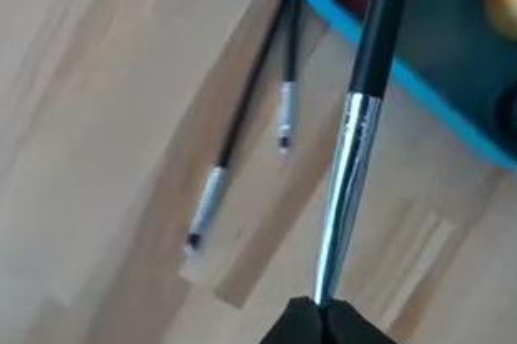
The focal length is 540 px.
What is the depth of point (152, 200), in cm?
30.8
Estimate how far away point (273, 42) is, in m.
0.302
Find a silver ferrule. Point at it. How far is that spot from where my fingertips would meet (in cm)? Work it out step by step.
Where the fingertips would meet: at (315, 332), depth ≈ 11.0 cm
Silver ferrule: at (359, 103), depth ≈ 9.4 cm
Ahead = object depth - fingertip depth = 9.4 - 11.0 = -1.6 cm
Right of the fingertips ≈ 0.6 cm
Down from the fingertips ≈ -4.3 cm
Total distance = √(ahead² + right² + down²) = √((-1.6)² + 0.6² + (-4.3)²) = 4.6 cm
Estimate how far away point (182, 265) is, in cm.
31.6
